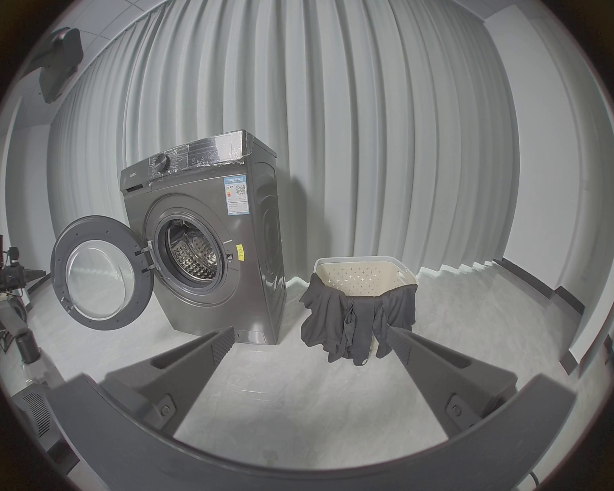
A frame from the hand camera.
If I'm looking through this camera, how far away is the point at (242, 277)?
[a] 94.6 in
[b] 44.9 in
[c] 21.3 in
[c] 21.3 in
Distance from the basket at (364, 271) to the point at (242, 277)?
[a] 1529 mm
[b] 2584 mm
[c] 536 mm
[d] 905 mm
[c] 536 mm
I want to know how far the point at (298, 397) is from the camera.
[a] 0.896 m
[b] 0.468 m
[b] 0.468 m
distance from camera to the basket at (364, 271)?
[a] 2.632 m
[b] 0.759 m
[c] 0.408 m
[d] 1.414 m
[b] 0.759 m
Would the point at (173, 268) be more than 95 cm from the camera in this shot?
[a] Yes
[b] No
[b] No
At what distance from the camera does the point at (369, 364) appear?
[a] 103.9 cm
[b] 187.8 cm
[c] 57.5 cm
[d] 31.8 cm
[c] 57.5 cm
